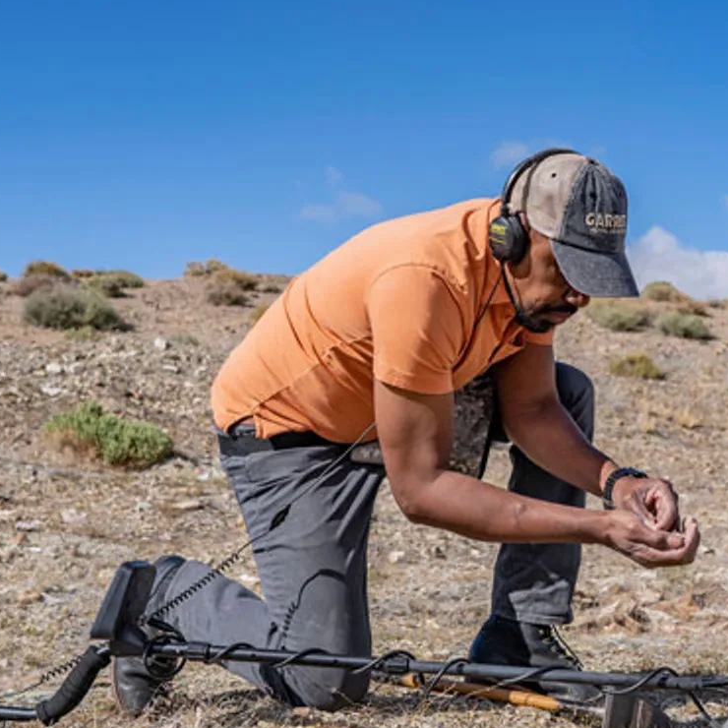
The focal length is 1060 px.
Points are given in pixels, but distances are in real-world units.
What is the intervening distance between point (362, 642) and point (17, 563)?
10.1 ft

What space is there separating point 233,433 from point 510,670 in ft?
3.76

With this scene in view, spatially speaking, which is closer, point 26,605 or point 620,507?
point 620,507

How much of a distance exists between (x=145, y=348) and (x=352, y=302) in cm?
889

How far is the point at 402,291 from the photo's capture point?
267cm

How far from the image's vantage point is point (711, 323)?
745 inches

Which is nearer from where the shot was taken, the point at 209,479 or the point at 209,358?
the point at 209,479

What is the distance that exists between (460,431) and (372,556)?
9.34 ft

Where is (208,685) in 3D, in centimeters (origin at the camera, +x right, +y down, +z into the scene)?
(-53, 109, 355)

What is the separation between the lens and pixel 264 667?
3202 mm

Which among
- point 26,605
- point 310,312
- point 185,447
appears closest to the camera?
point 310,312

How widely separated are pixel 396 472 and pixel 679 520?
73 cm

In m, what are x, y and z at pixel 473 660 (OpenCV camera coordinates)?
(0.35, 0.95, 3.38)

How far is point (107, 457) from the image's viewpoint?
795cm

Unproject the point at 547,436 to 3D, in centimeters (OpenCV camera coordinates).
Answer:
(57, 22, 329)

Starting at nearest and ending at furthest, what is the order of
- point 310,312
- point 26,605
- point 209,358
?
1. point 310,312
2. point 26,605
3. point 209,358

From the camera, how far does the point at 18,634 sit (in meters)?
4.56

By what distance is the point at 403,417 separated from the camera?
2.72 metres

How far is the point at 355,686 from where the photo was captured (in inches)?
123

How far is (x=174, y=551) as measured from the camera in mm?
6283

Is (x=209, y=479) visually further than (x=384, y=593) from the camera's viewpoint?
Yes

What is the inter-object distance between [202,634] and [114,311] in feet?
42.1

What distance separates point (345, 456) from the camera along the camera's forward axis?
3.26 m
